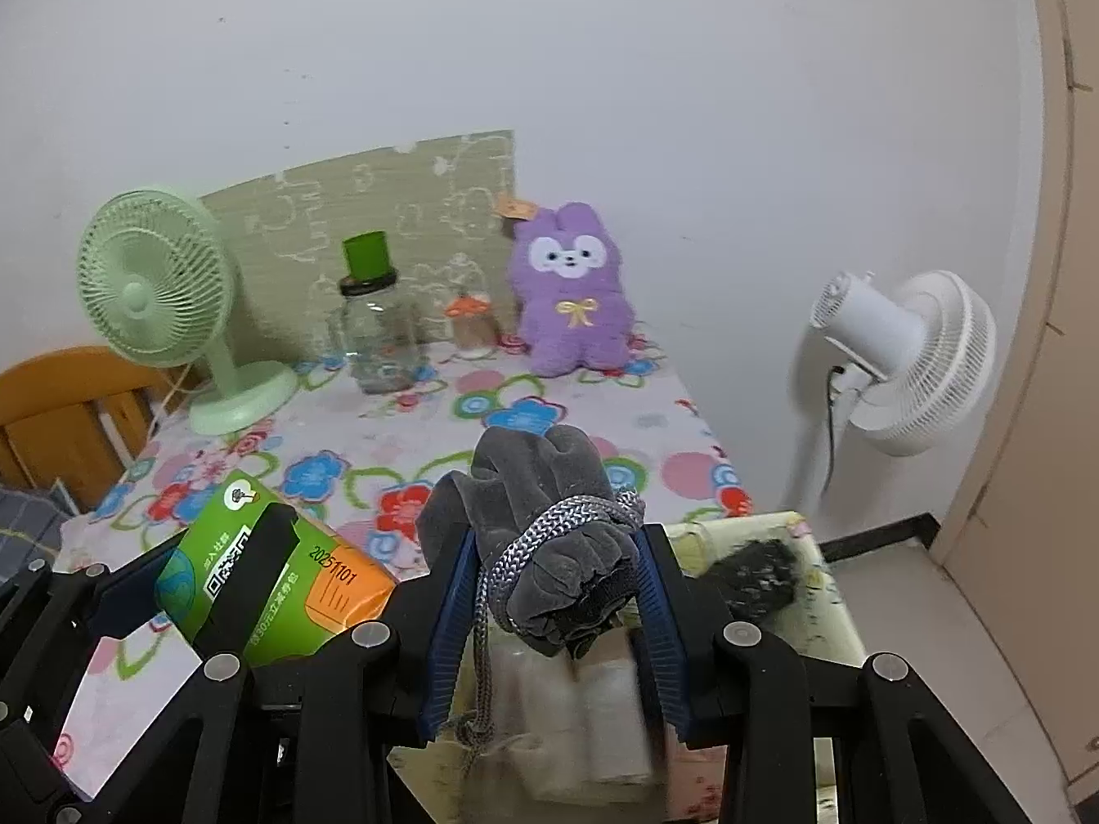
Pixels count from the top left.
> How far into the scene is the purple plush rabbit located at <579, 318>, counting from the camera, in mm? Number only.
570
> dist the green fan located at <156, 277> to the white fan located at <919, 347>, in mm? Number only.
940
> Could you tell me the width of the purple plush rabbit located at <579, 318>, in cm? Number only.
12.0
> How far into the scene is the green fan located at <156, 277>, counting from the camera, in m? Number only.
0.393
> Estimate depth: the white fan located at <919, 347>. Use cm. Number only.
56.1
